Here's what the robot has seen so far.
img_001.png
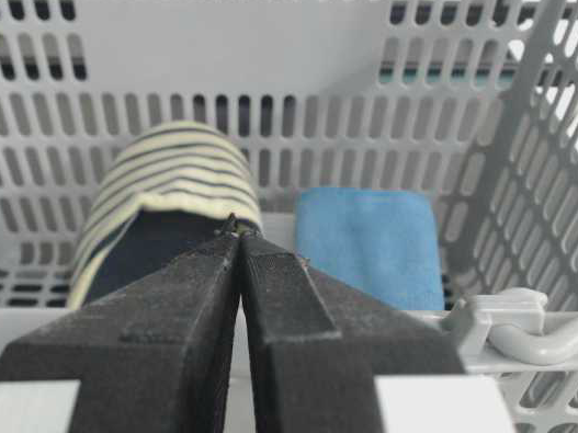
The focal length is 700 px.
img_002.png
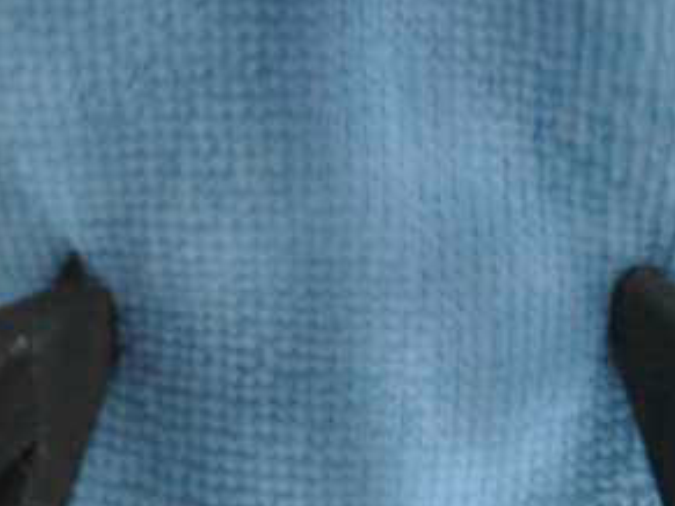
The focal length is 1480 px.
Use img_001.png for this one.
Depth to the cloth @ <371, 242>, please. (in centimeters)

42.1 centimeters

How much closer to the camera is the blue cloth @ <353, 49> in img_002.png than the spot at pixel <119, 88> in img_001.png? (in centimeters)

32.0 centimeters

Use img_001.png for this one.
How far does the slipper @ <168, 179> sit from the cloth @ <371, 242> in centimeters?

12.9 centimeters

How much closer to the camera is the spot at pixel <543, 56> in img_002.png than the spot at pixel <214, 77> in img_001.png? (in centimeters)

31.7 centimeters

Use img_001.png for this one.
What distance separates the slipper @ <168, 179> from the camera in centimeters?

42.4 centimeters

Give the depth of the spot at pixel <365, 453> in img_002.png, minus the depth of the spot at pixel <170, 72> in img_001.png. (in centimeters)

-31.0 centimeters

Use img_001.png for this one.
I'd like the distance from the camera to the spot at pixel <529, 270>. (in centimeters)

47.7 centimeters

